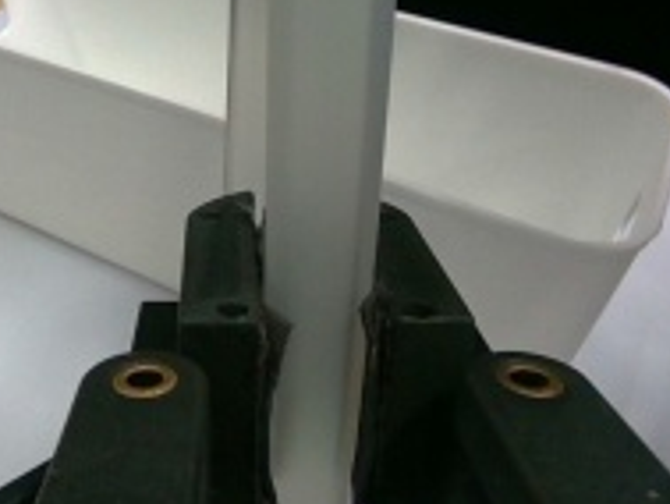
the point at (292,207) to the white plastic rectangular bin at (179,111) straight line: 170 mm
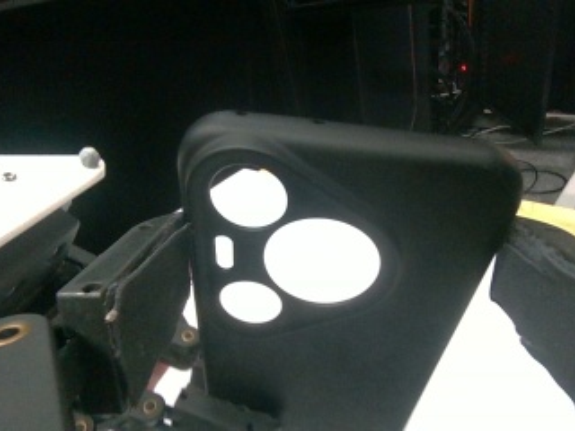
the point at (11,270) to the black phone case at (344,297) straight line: 107 mm
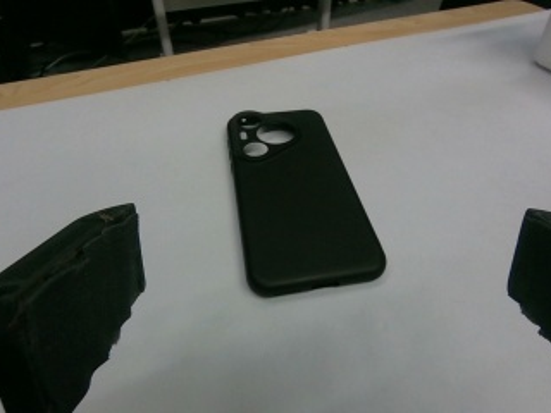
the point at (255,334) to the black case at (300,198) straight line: 89 mm
